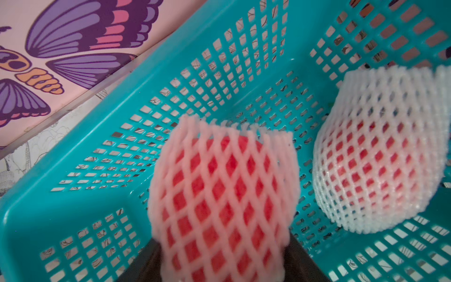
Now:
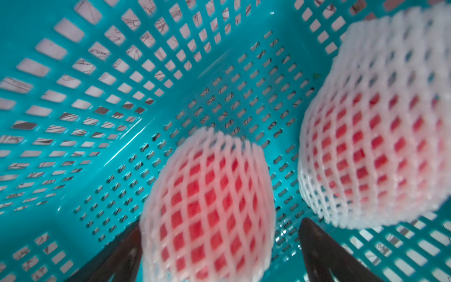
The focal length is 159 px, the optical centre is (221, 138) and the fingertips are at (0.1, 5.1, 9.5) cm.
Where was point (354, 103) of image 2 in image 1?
[358, 128]
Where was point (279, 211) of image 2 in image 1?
[298, 216]
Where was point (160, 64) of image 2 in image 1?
[199, 97]
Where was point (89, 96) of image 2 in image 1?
[153, 118]
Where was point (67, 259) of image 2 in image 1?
[133, 230]
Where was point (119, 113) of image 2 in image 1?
[167, 130]
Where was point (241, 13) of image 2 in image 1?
[269, 61]
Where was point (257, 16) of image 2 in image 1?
[281, 61]
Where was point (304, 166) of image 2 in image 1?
[316, 174]
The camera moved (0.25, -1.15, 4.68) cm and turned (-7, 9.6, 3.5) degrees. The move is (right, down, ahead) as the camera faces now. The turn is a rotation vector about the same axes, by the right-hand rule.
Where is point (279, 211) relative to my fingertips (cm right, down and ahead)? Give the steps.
Same point in image 1: (298, 216)
Lens distortion: small
Corrected for the turn = (298, 216) rotated by (7, -9.6, -3.5) degrees = (268, 186)
Shift in y = 186 - 211 = -25 px
Pixels from centre = 186 - 138 = 48 px
Depth = (focal length × move down - pixels from centre × move ahead) / shift = (159 × (-1.15) - 48 × 4.68) / (-25) = (-182.85 - 224.64) / (-25) = -407.49 / (-25) = 16.3 cm
Right of the camera ≈ 6.0 cm
Down from the camera ≈ 7.0 cm
Offset = (right, down, depth) - fingertips = (6.0, 7.0, 16.3) - (0.1, 5.1, 9.5) = (5.9, 1.9, 6.8) cm
Would closing now pinch that exact spot? no
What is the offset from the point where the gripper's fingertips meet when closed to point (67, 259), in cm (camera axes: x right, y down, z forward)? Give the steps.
Same point in image 1: (133, 230)
Lens distortion: small
Corrected for the turn = (133, 230) rotated by (7, -9.6, -3.5) degrees = (108, 220)
Shift in x = 108 - 67 = 41 px
Pixels from centre = 108 - 221 = -113 px
Depth = (focal length × move right - pixels from centre × move ahead) / shift = (159 × 0.25 - (-113) × 4.68) / 41 = (39.75 - (-528.84)) / 41 = 568.59 / 41 = 13.9 cm
Right of the camera ≈ -13.5 cm
Down from the camera ≈ 9.9 cm
Offset = (right, down, depth) - fingertips = (-13.5, 9.9, 13.9) - (0.1, 5.1, 9.5) = (-13.6, 4.8, 4.4) cm
Would closing now pinch that exact spot? no
